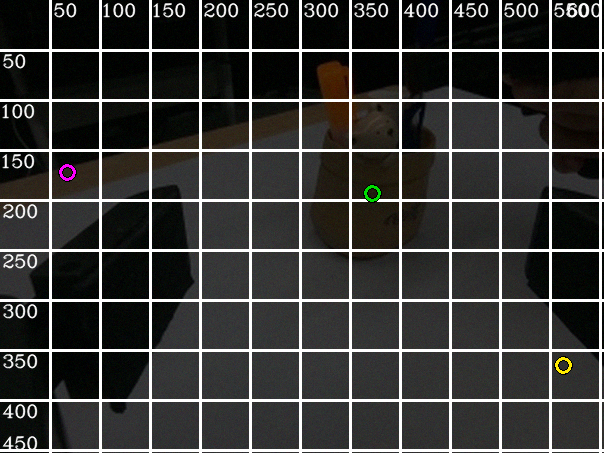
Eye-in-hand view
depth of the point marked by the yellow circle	21.3 centimetres.
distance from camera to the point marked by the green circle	25.9 centimetres.
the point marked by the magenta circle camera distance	43.4 centimetres.
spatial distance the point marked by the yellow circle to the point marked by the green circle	14.5 centimetres.
